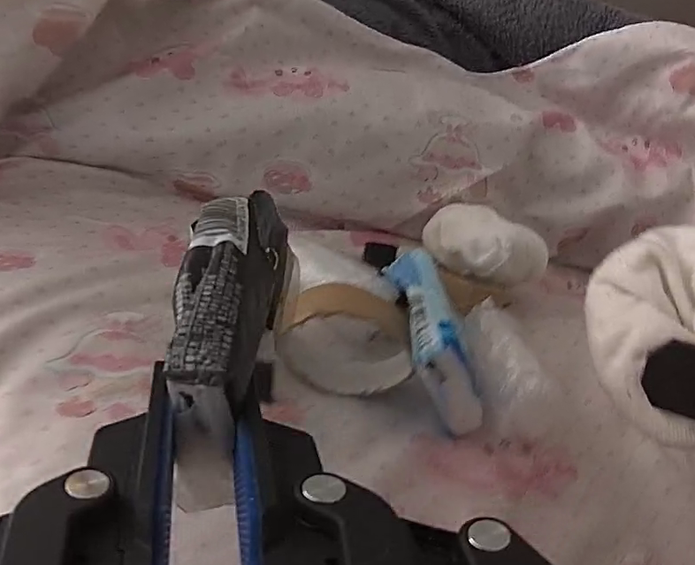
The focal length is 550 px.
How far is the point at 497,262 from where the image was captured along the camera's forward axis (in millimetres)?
288

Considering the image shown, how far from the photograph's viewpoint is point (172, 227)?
0.990 ft

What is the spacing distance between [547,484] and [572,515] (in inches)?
0.73

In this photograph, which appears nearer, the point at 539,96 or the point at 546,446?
the point at 546,446

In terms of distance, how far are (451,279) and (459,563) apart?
22.1cm

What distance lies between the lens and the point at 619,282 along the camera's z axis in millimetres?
150

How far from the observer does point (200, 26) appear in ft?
1.064

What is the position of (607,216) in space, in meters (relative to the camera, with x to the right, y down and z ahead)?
(0.190, -0.042, 0.359)

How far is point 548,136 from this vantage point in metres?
0.364

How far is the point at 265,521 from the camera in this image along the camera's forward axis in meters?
0.078

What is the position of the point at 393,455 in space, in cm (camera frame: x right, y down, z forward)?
(2.1, 6.8, 20.9)

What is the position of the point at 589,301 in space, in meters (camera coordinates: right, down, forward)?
(0.076, 0.007, 0.157)

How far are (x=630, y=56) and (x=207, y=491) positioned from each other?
0.393 meters

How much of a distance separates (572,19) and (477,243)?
0.227 m

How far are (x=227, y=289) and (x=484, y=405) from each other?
0.496 ft

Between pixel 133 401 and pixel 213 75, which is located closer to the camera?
pixel 133 401

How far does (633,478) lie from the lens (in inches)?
8.82

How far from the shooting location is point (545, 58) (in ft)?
1.287

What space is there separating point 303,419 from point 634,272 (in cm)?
13.3

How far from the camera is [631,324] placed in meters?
0.140

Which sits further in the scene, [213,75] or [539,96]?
[539,96]

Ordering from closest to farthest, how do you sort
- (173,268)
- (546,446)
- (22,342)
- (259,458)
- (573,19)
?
(259,458) → (22,342) → (546,446) → (173,268) → (573,19)

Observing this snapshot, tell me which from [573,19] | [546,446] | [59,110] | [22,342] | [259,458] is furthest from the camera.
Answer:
[573,19]
